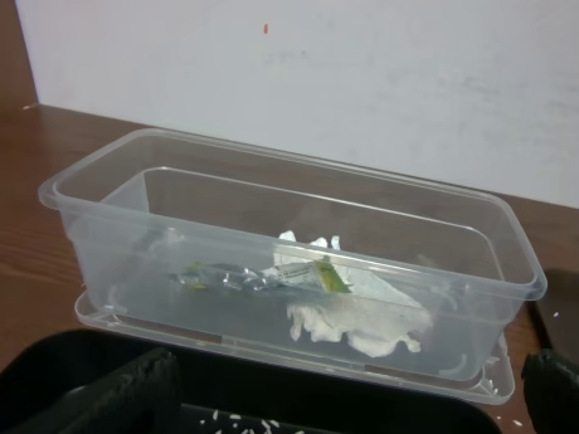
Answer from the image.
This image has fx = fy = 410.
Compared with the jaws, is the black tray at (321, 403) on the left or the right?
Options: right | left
left
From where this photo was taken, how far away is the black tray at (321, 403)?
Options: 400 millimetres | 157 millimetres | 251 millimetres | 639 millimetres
251 millimetres
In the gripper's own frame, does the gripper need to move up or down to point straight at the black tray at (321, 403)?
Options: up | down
down
